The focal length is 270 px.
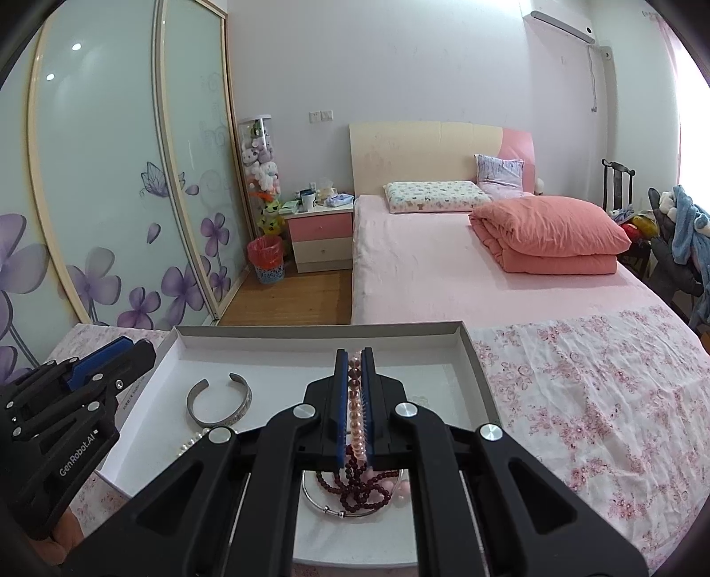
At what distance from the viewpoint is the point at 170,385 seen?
241 millimetres

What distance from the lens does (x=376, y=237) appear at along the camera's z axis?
1.317 meters

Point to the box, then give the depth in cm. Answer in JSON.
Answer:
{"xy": [320, 331], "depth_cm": 26.9}

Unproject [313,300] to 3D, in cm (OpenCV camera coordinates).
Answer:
(-25.2, 7.4, 168.9)

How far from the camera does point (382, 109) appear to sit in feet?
5.524

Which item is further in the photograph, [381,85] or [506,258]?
[381,85]

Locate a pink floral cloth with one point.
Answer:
[599,400]

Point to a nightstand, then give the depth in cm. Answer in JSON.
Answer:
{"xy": [320, 235], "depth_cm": 183.4}

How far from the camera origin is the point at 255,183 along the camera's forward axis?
1803 mm

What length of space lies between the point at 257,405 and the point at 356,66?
7.031ft

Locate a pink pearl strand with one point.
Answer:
(355, 413)

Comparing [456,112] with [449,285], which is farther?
[456,112]

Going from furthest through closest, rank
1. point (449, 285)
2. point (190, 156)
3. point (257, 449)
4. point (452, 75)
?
point (452, 75) → point (190, 156) → point (449, 285) → point (257, 449)

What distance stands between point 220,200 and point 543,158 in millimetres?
2612

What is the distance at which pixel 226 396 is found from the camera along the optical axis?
9.13 inches

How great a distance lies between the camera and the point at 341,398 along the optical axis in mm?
81

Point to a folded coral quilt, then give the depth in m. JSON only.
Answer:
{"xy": [550, 235], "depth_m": 0.824}

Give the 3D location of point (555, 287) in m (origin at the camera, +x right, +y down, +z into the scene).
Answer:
(0.771, -0.004, 0.845)

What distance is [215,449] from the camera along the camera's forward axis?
5.4 cm

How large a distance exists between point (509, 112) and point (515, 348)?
2259 mm

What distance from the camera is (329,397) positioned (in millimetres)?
82

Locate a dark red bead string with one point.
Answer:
(360, 488)

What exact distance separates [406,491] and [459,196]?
1.675 m
